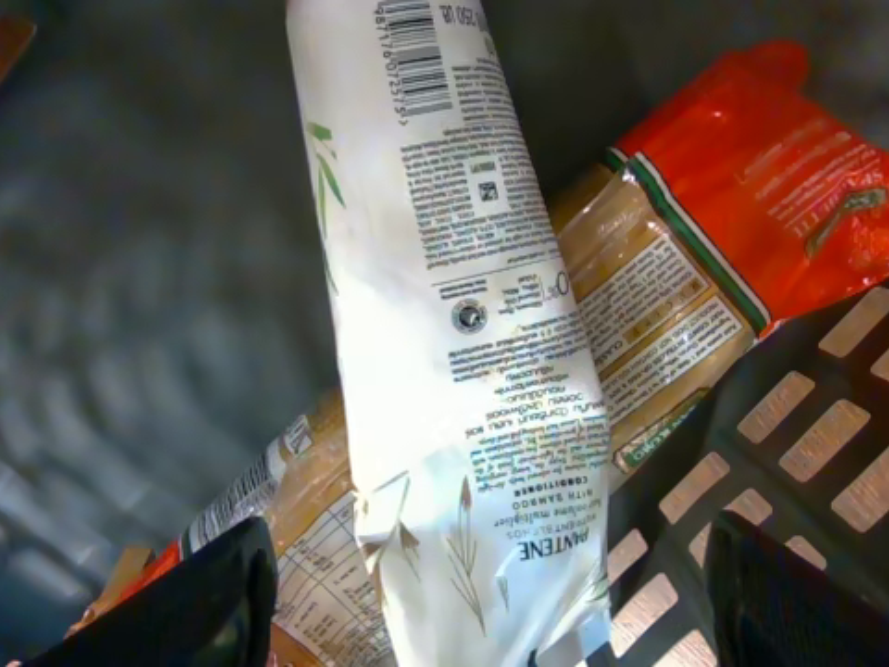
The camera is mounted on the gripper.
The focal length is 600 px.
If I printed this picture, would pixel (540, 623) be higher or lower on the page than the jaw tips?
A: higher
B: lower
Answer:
B
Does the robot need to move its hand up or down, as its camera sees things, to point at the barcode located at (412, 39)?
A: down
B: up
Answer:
B
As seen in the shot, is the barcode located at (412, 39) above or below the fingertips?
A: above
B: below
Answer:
A
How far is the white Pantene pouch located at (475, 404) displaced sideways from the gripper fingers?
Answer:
0.4cm to the left.
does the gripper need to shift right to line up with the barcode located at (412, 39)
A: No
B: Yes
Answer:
A
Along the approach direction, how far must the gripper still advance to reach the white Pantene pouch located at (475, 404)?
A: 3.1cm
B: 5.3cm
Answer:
B
